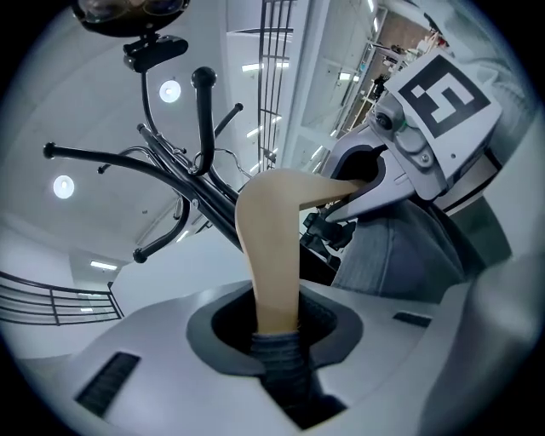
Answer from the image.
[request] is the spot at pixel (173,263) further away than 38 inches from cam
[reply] Yes.
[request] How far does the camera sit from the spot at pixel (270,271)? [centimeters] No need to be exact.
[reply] 8
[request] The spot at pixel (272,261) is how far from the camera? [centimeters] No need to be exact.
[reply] 8
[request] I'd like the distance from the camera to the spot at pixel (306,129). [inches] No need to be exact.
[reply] 99
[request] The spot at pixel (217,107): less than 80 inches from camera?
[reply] No.
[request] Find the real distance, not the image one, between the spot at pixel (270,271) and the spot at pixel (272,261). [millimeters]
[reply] 7
